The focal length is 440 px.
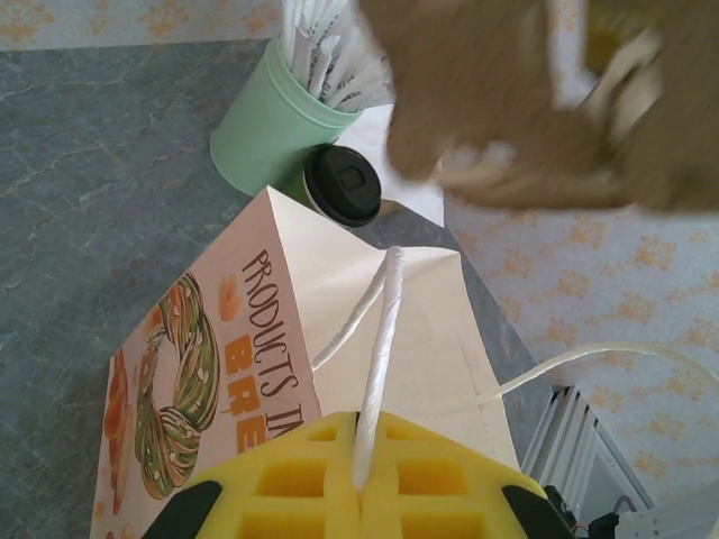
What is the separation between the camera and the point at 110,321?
362mm

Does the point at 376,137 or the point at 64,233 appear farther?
the point at 376,137

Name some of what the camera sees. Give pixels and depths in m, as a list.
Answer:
- mint straw holder [270,129]: 0.423 m
- black-lidded cup [345,188]: 0.418 m

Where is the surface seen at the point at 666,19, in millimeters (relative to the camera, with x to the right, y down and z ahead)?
(62, -50, 87)

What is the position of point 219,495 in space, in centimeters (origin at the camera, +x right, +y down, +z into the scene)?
(-1.9, 3.1, 6.1)

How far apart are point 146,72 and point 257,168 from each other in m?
0.167

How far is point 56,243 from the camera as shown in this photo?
1.179ft

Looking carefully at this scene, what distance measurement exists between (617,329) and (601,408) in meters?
0.166

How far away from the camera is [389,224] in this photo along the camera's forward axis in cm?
63.8

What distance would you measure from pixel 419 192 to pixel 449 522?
1.890ft

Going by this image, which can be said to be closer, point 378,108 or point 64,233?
point 64,233

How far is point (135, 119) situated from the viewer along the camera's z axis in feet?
1.469

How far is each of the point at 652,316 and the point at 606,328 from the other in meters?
0.069

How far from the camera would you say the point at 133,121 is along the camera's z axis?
445mm

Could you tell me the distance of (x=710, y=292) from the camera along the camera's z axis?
1.993 feet

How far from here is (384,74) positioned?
359mm

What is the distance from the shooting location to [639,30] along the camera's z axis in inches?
3.68

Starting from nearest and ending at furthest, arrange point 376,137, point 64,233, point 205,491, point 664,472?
point 205,491 < point 64,233 < point 376,137 < point 664,472
